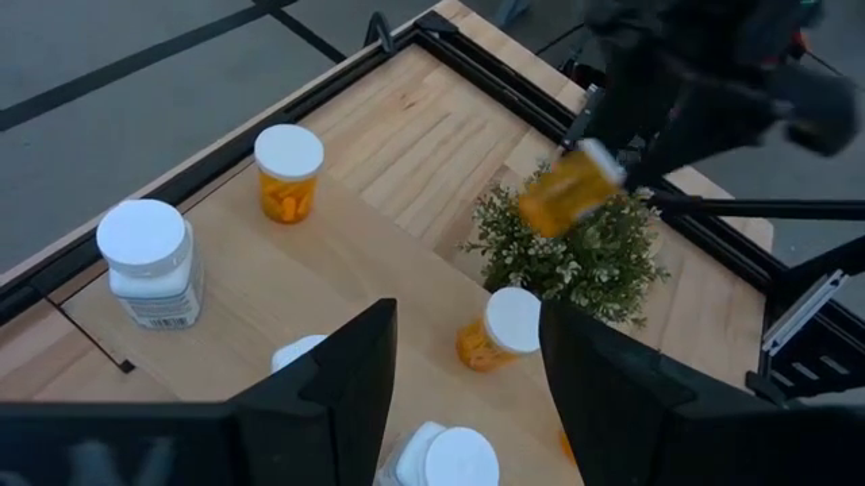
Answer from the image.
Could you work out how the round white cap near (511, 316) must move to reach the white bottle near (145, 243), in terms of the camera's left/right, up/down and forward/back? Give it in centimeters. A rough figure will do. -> Left by 20 centimetres, up by 5 centimetres, back by 7 centimetres.
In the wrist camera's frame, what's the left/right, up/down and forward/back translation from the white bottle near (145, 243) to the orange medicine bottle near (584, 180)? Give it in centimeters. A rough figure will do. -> Right by 25 centimetres, up by 4 centimetres, forward by 7 centimetres.
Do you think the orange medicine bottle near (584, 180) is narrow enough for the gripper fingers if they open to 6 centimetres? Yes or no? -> Yes.
